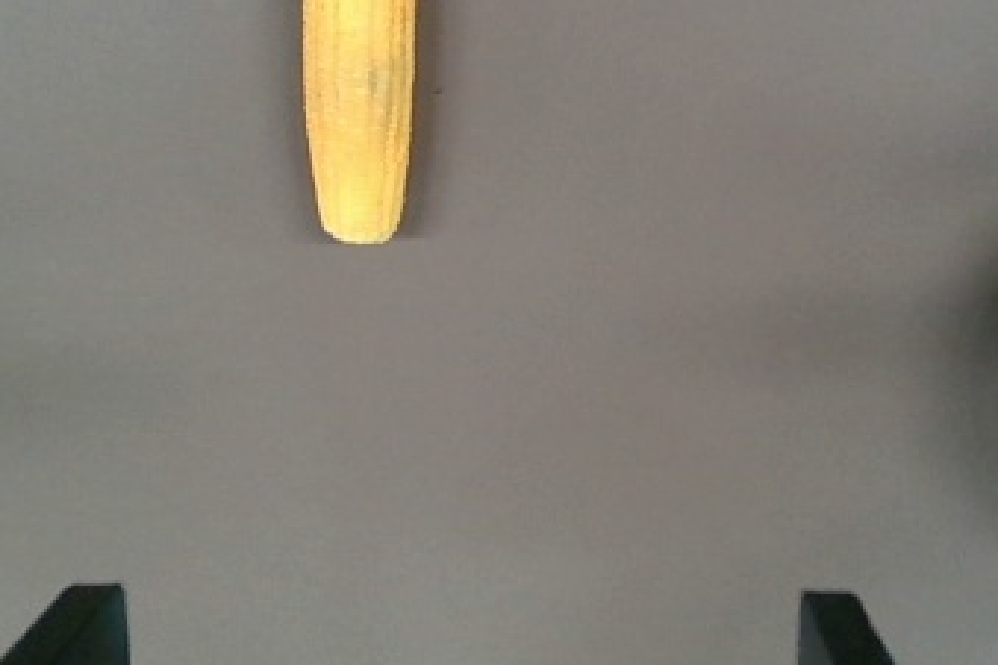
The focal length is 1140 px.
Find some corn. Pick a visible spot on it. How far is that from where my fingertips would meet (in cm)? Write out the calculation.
Where the fingertips would meet: pixel (474, 619), depth ≈ 16.4 cm
Corn: pixel (366, 69), depth ≈ 49.7 cm
Ahead = object depth − fingertip depth = 49.7 − 16.4 = 33.3 cm
Right of the fingertips ≈ -6.9 cm
Down from the fingertips ≈ -11.9 cm
Distance = √(ahead² + right² + down²) = √(33.3² + (-6.9)² + (-11.9)²) = 36.0 cm
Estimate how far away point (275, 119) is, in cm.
54.6
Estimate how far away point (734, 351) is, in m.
0.581
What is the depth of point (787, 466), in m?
0.599
